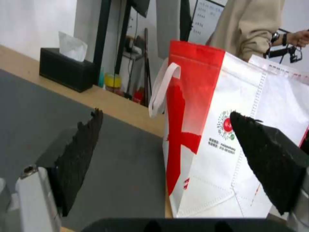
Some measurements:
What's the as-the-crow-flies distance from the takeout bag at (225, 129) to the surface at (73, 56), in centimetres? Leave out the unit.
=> 71.7
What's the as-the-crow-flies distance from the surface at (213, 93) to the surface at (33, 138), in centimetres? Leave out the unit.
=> 45.9
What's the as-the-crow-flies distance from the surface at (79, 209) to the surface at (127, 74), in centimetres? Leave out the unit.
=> 208.4
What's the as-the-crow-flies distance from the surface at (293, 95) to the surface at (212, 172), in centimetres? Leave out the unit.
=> 18.4
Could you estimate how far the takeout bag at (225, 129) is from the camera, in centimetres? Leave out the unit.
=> 30.4
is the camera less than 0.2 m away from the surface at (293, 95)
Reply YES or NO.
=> NO
